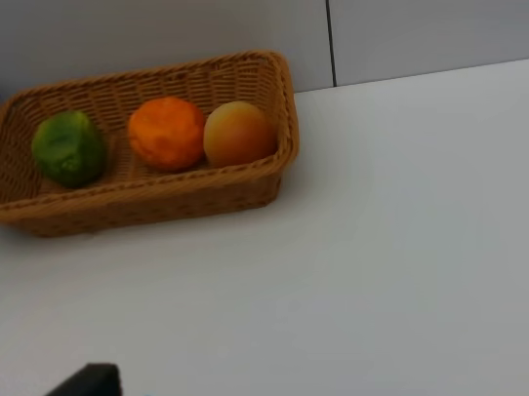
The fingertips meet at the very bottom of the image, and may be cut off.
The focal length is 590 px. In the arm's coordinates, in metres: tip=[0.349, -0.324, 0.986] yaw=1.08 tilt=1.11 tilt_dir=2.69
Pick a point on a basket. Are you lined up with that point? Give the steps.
Basket: at (133, 194)
Going straight down, the gripper lands: below the picture
Error right in the picture ≈ -0.171 m
Error up in the picture ≈ 0.293 m
Picture right, in the arm's axes = (cos(yaw), sin(yaw)) = (cos(1.08), sin(1.08)) = (0.471, 0.882)
Picture up, in the arm's axes = (-sin(yaw), cos(yaw)) = (-0.882, 0.471)
Move = error right × picture right + error up × picture up = -0.171 × (0.471, 0.882) + 0.293 × (-0.882, 0.471) = (-0.339, -0.013) m
New position = tip + move = (0.349, -0.324) + (-0.339, -0.013) = (0.010, -0.337) m
Distance to move = √((-0.339)² + (-0.013)²) = 0.339 m
Lined up (within 0.02 m)? 0.339 ≥ 0.02, so no
